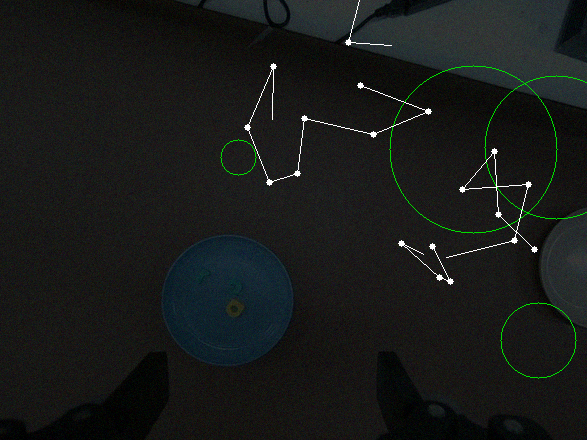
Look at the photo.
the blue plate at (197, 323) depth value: 553 millimetres
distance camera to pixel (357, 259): 571 millimetres
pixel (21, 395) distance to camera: 543 millimetres
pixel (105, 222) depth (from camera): 556 millimetres
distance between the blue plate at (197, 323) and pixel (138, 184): 237 millimetres
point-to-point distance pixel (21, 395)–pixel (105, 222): 294 millimetres
